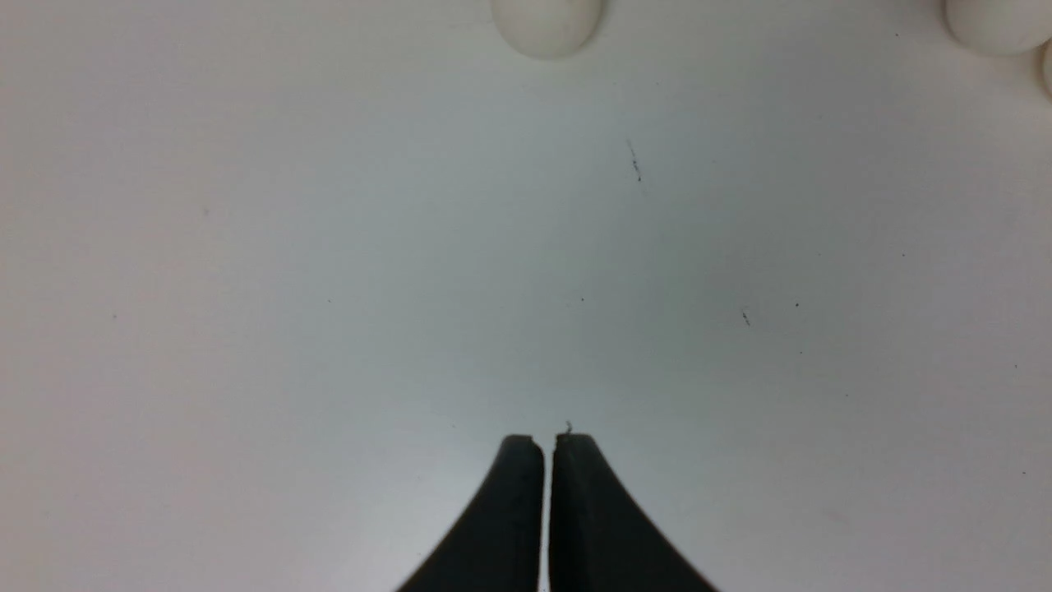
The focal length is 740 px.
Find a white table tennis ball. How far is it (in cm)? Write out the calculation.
Position in the image: (546, 27)
Edge pixels: (498, 29), (592, 29)
Span in pixels = 592 - 498 = 94 px
True span ≈ 3.5 cm
Distance from the camera = focal length × true span / span in pixels = 740 × 3.5 / 94 = 27.6 cm
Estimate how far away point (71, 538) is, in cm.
28.2
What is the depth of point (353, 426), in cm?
28.0
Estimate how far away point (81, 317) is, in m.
0.291
